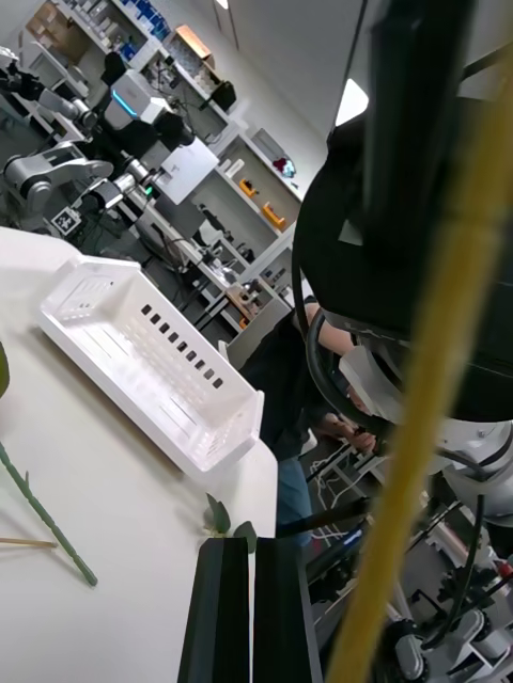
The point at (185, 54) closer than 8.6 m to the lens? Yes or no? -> yes
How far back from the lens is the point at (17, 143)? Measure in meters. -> about 4.177 m
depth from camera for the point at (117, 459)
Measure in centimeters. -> about 52.0 cm
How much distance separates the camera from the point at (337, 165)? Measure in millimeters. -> about 118 mm
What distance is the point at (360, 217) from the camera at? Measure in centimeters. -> about 11.0 cm
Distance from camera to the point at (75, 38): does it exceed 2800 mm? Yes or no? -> yes
